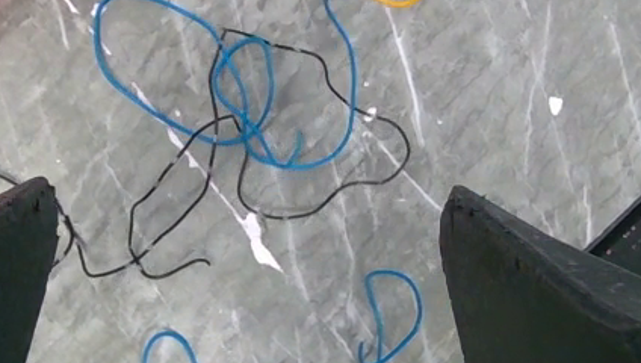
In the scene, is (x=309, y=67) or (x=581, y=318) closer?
(x=581, y=318)

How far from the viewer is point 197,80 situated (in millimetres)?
309

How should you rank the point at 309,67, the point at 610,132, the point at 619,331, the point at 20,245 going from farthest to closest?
the point at 610,132 > the point at 309,67 > the point at 20,245 > the point at 619,331

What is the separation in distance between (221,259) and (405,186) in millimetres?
101

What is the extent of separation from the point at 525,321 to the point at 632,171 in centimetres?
31.1

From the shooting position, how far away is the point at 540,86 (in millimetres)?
359

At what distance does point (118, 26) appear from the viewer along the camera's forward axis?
29.8cm

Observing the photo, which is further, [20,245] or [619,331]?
[20,245]

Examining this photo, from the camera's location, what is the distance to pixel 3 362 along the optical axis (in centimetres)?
11.9

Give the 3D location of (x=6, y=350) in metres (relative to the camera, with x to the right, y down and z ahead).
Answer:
(-0.058, 0.031, 0.120)

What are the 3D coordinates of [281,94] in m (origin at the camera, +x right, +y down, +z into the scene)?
(-0.019, -0.043, 0.321)

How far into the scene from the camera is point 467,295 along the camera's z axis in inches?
5.16

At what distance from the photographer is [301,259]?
32.8 centimetres

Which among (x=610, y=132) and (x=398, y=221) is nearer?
(x=398, y=221)

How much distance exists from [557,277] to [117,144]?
24.5 cm

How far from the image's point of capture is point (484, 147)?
0.352 metres

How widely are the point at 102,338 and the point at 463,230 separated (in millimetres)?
225

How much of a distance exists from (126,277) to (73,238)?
0.101 feet

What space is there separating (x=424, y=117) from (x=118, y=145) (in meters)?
0.155

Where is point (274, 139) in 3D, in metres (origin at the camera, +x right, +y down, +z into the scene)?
(-0.023, -0.021, 0.321)

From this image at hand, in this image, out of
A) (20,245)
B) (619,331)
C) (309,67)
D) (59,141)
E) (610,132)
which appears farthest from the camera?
(610,132)

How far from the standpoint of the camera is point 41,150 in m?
0.292

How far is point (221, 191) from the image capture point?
0.316 m
